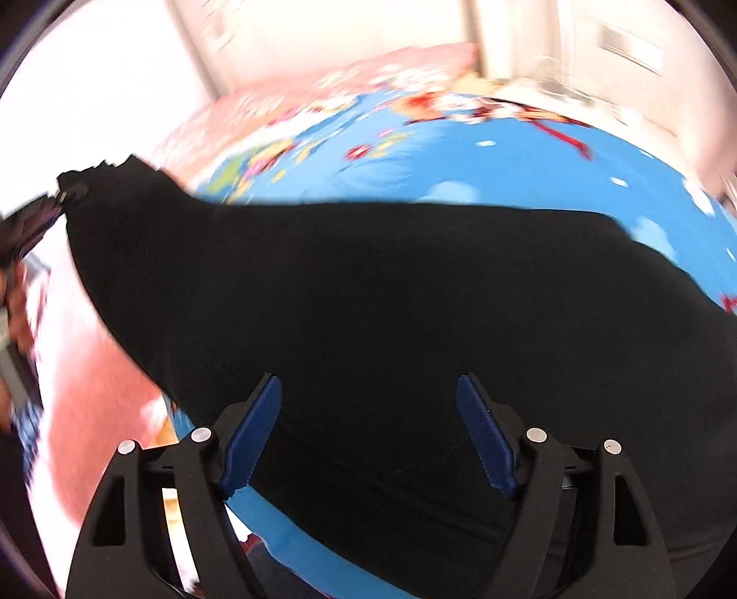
In camera coordinates, the bedspread at (x=507, y=161) has a depth of 9.8 inches.
In camera coordinates, the black pants at (x=369, y=300) has a depth of 7.3 inches.
In camera coordinates, pixel (x=437, y=210) has a depth of 8.6 inches.
In camera coordinates, pixel (x=574, y=299) has a depth of 5.9 inches.
In camera coordinates, pixel (x=351, y=114) has a depth of 17.2 inches.
In camera coordinates, pixel (x=261, y=414) has a depth of 3.5 inches.
